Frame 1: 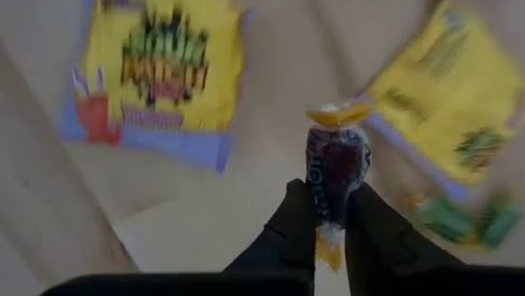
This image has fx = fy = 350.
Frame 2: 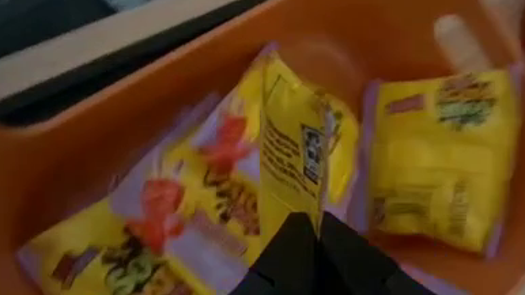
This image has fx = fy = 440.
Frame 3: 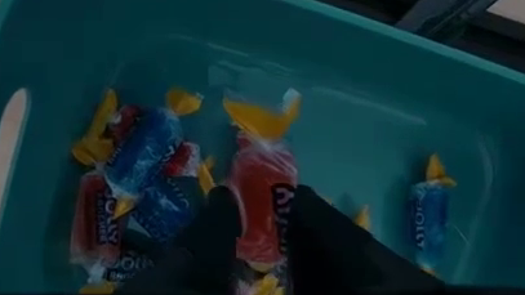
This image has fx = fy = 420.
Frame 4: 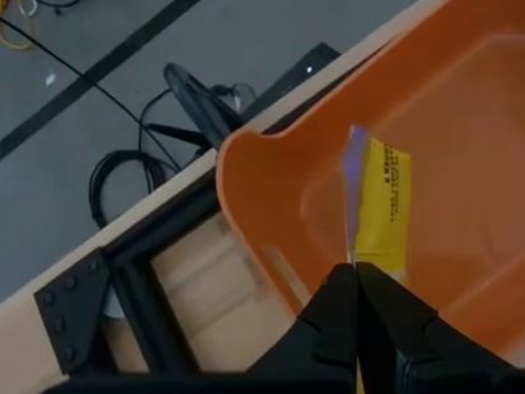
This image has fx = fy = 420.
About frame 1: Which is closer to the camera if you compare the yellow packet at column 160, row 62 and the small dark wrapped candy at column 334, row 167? I'd say the small dark wrapped candy.
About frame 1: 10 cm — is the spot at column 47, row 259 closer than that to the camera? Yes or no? no
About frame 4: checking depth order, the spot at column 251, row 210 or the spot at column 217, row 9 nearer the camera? It's the spot at column 251, row 210.
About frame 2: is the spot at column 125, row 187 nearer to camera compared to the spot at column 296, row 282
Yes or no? no
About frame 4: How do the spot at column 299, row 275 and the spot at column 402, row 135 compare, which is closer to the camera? Looks like the spot at column 299, row 275.
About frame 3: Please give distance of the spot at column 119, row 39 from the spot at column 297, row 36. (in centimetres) About 6.1 cm, straight-line.
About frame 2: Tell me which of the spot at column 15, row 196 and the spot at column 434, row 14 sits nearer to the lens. The spot at column 15, row 196 is closer.
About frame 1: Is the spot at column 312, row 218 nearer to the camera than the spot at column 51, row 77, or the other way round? The spot at column 312, row 218 is nearer the lens.
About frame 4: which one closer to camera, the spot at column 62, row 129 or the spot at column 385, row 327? The spot at column 385, row 327 is nearer.
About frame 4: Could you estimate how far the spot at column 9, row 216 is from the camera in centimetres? It's roughly 148.9 cm from the lens.
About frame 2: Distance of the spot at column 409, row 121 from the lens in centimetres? 20.1 cm from the camera.
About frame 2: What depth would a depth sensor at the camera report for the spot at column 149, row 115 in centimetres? Roughly 18.8 cm from the viewpoint.
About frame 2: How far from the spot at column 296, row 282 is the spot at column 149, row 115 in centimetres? Somewhere around 13.5 cm.
